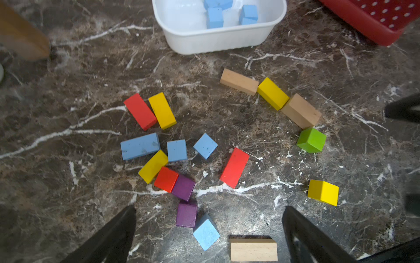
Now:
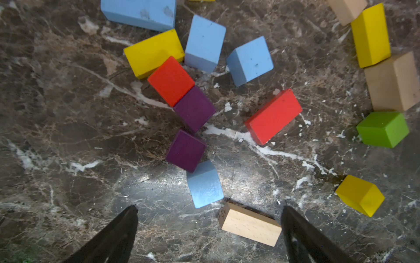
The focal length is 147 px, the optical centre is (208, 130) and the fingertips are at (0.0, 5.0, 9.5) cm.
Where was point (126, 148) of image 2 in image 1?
[153, 228]
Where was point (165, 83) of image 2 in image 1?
[162, 181]
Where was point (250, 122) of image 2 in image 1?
[220, 178]
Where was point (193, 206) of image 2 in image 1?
[204, 250]
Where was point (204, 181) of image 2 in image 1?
[203, 229]
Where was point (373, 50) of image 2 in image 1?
[276, 101]
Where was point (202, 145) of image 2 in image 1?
[194, 207]
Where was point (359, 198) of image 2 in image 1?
[320, 195]
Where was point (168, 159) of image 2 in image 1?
[178, 225]
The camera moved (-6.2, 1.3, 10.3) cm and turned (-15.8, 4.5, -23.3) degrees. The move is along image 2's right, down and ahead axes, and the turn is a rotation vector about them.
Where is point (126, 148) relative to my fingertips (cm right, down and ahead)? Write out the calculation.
Same point in image 1: (153, 228)
Lens distortion: small
With the camera's turn undone = (153, 228) rotated by (15.8, -4.5, 23.3) degrees = (122, 153)
Shift in y = 153 - 148 = 5 px, too small to triangulate
Depth by eye ~ 15.1 cm
Right of the camera ~ -8.4 cm
Down from the camera ~ 1.7 cm
From the fingertips = (right, down, depth) - fingertips = (-8.4, 1.7, 15.1) - (0.0, 5.0, 9.5) = (-8.4, -3.3, 5.6) cm
Between the fingers? no
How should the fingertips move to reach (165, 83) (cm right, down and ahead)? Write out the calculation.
Same point in image 1: (162, 181)
Lens distortion: small, but non-square pixels can throw off triangulation
Depth by eye ~ 12.4 cm
Right of the camera ~ -3.7 cm
Down from the camera ~ -3.8 cm
From the fingertips = (right, down, depth) - fingertips = (-3.7, -3.8, 12.4) - (0.0, 5.0, 9.5) = (-3.7, -8.8, 2.9) cm
Between the fingers? no
